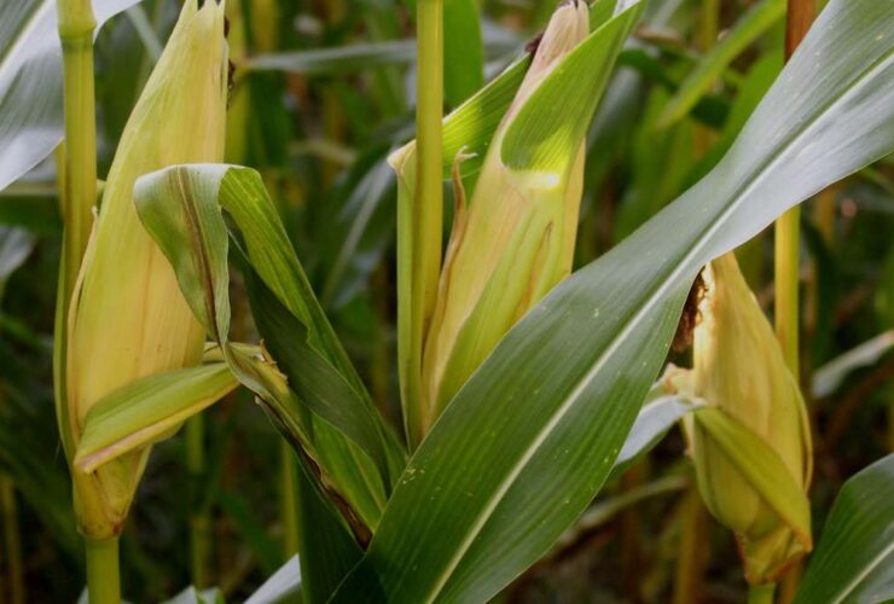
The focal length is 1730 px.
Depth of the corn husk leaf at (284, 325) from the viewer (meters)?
0.838
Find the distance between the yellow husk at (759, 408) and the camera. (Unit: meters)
0.964
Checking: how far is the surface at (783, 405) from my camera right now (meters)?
0.967
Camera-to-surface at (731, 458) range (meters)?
0.969
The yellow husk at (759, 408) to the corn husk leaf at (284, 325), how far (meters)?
0.287
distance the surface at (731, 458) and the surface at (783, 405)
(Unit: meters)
0.042
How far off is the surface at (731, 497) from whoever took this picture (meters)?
0.977
